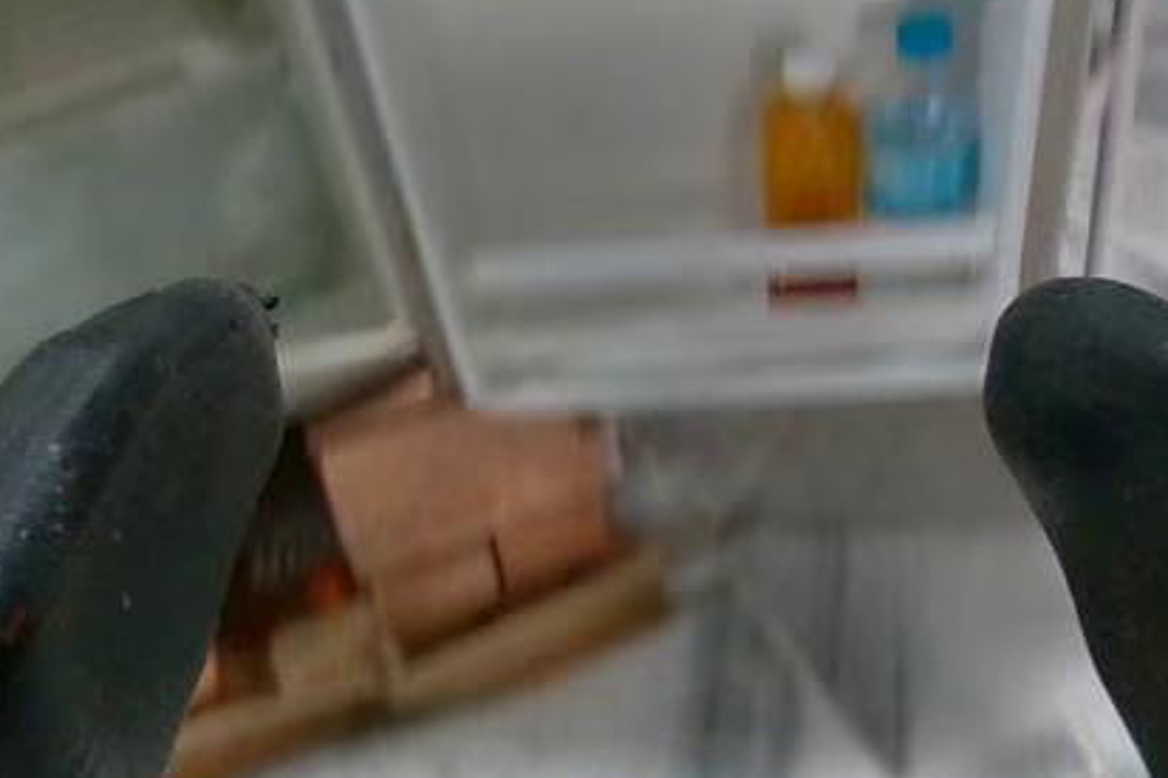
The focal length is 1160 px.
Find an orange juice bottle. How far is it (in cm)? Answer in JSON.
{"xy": [810, 111], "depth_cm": 66.7}
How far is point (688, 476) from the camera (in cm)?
105.8
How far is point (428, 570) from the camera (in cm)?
87.9
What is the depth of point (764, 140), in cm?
68.9
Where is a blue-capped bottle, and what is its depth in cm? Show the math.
Pixel: (923, 125)
Edges: (926, 12), (926, 216)
Size in pixels = 216 - 12 = 204 px
True size ~ 11.9 cm
Distance from the camera = focal length * true size / size in pixels = 1160 * 11.9 / 204 = 67.7 cm
